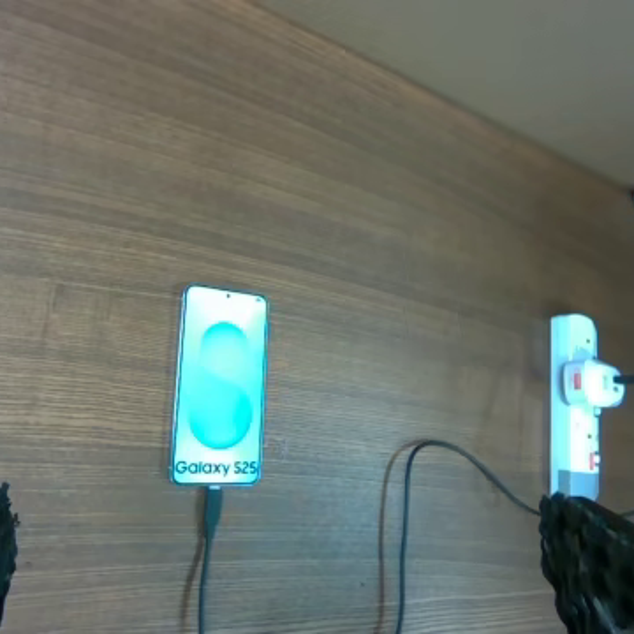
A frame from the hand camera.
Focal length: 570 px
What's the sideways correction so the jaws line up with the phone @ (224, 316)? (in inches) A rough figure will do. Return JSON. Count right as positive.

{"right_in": -2}

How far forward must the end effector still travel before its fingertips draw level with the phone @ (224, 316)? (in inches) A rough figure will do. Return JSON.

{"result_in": 13}

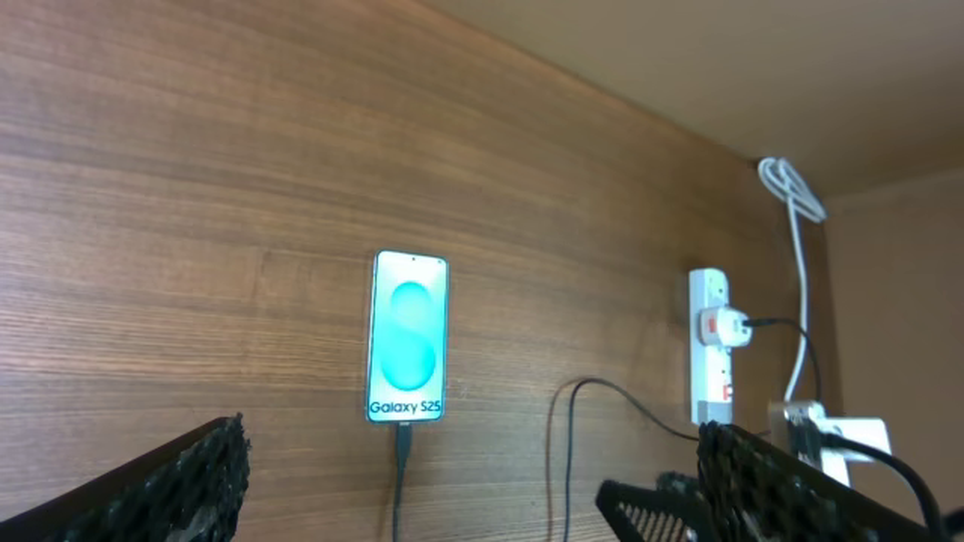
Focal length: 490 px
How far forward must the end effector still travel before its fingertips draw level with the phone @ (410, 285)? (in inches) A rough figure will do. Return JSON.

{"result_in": 12}

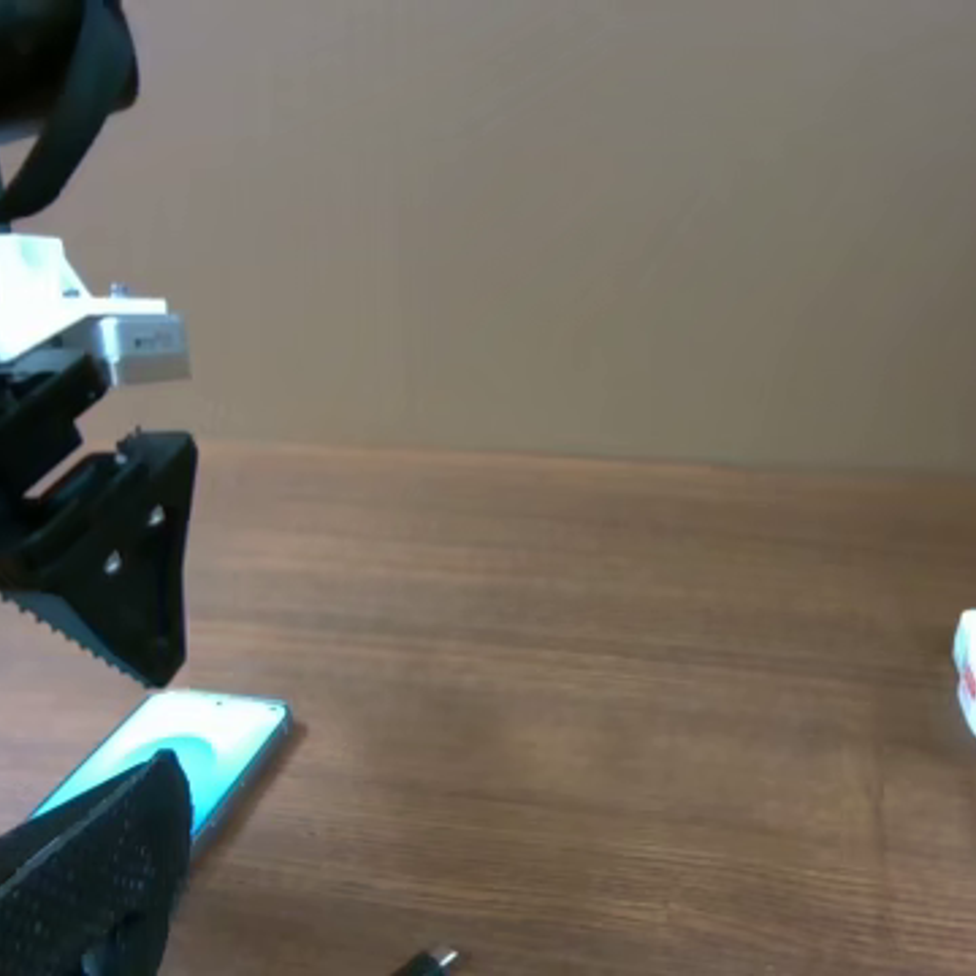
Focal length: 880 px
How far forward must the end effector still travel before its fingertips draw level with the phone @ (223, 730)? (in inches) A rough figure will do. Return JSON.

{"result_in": 9}

